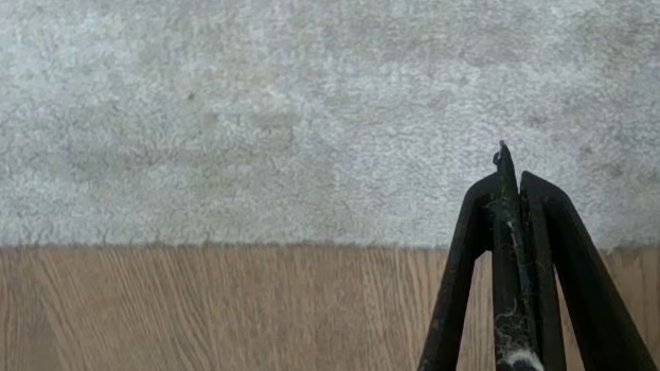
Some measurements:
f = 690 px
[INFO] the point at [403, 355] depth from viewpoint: 0.540 m
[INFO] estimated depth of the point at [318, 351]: 0.552 m
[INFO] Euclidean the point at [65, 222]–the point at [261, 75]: 0.192 m
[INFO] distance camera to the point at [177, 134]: 0.496 m
